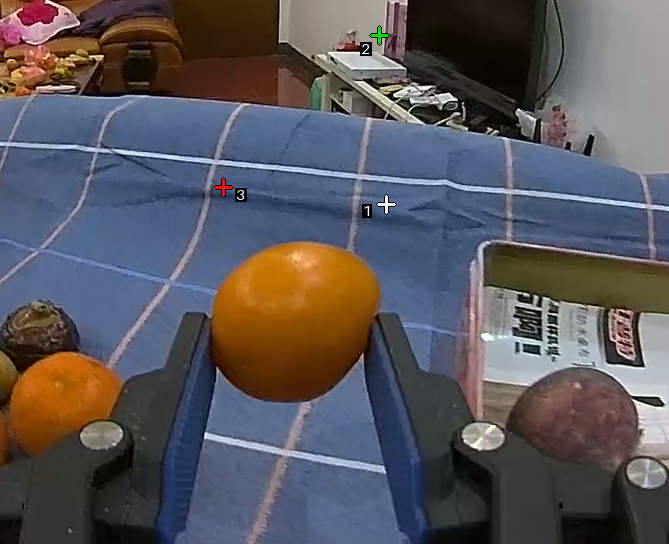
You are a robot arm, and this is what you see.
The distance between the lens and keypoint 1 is 31 cm.
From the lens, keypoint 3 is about 33 cm away.
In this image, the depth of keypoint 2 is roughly 260 cm.
